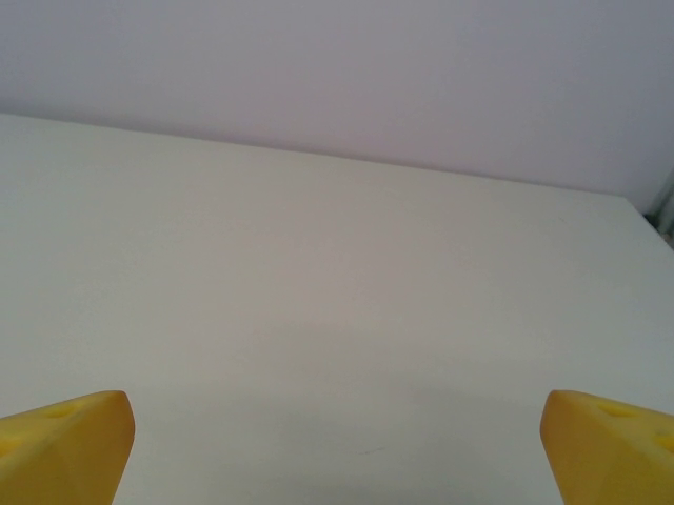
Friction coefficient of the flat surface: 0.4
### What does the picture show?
A bare, pale flat surface against a pale wall, with two yellow gripper fingers at the bottom corners.

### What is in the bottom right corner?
a yellow gripper finger

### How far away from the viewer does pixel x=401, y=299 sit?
Roughly 11.9 inches from the viewpoint.

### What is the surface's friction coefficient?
The flat surface's friction coefficient is 0.4.

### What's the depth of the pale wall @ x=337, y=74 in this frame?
That's 19.2 inches.

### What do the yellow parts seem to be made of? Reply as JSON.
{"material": "plastic"}

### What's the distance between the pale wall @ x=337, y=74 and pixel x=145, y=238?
They're about 11.6 inches apart.

